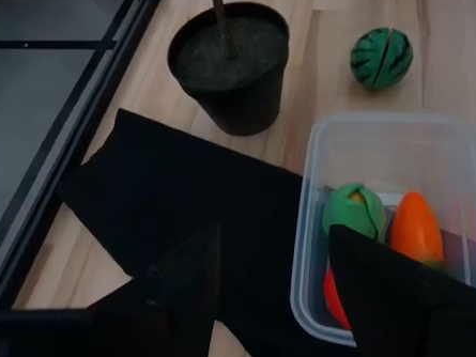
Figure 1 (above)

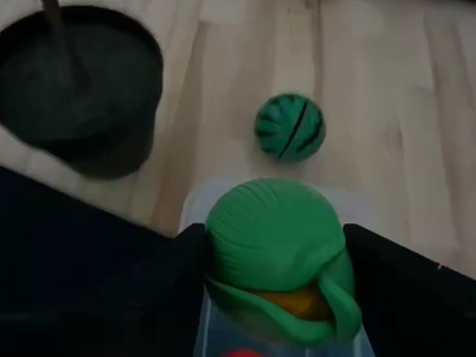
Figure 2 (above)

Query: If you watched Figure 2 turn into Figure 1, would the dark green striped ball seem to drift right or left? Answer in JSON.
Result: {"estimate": "right"}
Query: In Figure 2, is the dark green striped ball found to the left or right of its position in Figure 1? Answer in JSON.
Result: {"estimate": "left"}
